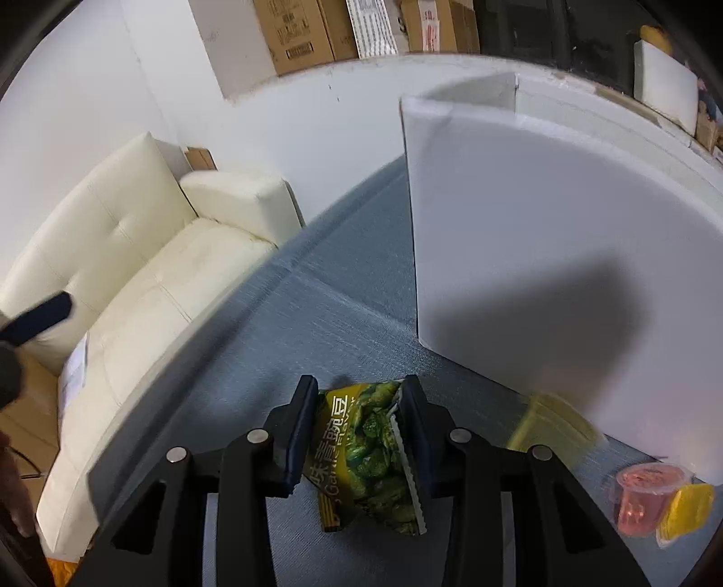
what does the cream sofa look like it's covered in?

It looks like it's covered in leather or faux leather.

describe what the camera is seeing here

A black two-fingered gripper is at a green and gold snack packet on a grey-blue covered table, with a white box and small colourful items to the right and a cream sofa in the background.

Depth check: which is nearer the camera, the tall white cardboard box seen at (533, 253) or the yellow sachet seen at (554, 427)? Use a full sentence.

Between the tall white cardboard box seen at (533, 253) and the yellow sachet seen at (554, 427), the one closer to the camera is the tall white cardboard box.

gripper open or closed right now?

partly open, around a packet

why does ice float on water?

Ice is less dense than liquid water because water expands as it freezes.

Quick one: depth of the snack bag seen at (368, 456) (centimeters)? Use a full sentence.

The photo places the snack bag seen at (368, 456) at a depth of 9.0 centimeters.

